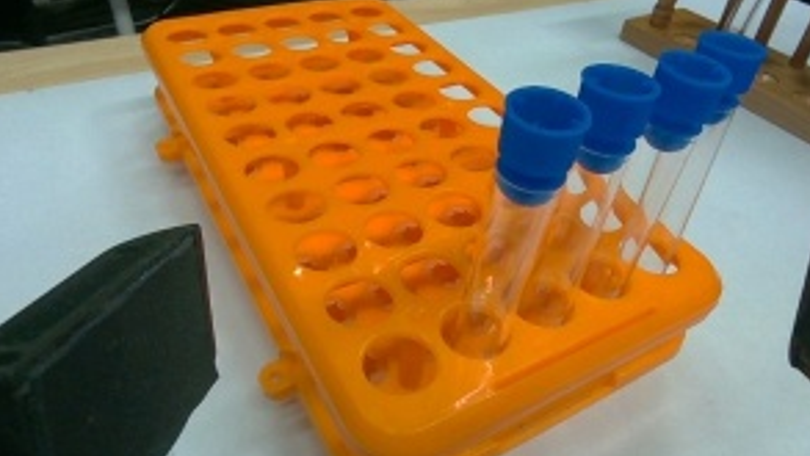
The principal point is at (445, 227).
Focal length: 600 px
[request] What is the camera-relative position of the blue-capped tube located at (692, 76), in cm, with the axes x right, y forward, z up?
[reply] (5.7, 13.9, 3.5)
